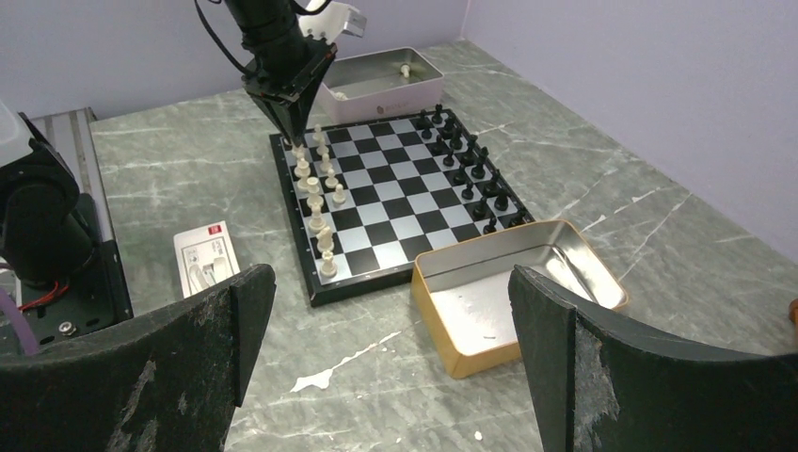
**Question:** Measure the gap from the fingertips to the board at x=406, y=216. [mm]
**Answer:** 341 mm

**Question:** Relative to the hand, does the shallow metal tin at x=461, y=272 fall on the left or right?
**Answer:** Right

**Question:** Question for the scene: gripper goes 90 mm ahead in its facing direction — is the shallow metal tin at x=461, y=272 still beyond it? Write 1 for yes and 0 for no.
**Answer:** 1

